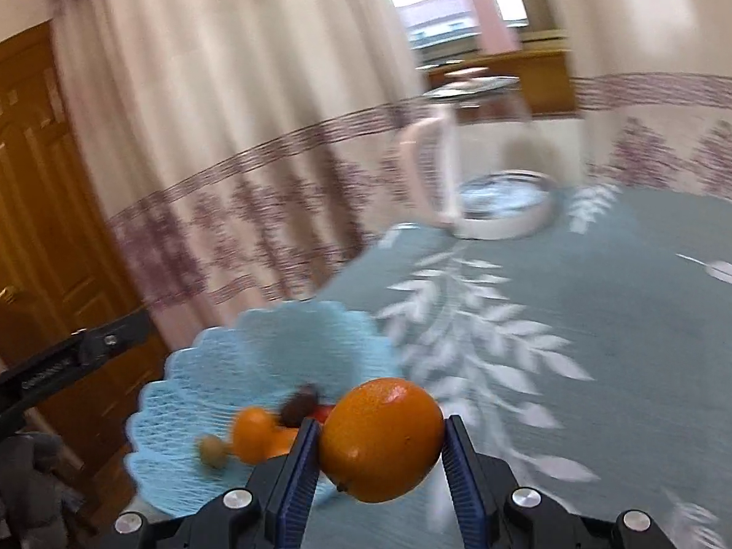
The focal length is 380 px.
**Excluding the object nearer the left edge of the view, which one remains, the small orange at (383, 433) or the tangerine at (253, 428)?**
The small orange

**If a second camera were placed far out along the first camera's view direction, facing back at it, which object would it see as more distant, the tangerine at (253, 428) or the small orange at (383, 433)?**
The small orange

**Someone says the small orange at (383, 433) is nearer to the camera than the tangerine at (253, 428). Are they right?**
Yes

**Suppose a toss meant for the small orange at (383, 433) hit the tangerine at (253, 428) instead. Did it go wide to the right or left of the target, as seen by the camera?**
Left

